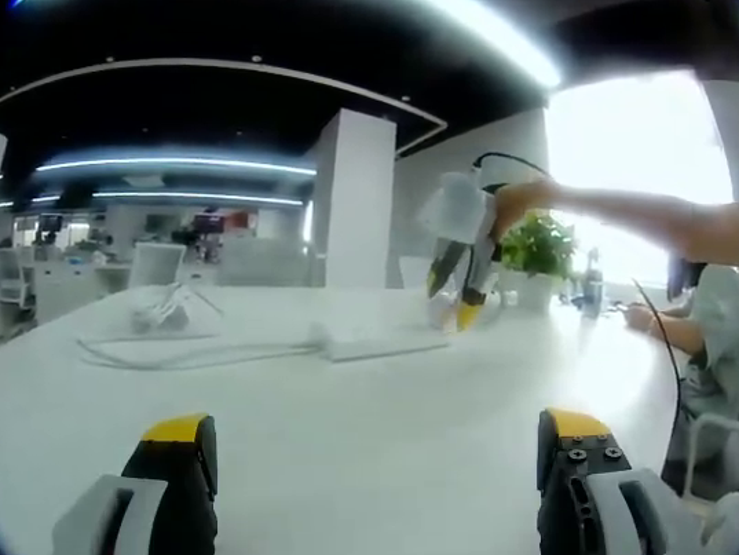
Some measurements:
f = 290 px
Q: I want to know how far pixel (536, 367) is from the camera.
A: The camera is 32.6 centimetres from pixel (536, 367).
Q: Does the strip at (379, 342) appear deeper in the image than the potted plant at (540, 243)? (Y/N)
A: N
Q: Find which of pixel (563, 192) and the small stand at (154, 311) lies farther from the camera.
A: That would be the small stand at (154, 311).
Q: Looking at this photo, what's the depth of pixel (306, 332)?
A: The depth is 44.6 centimetres.
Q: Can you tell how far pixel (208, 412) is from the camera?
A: That's 18.1 centimetres.
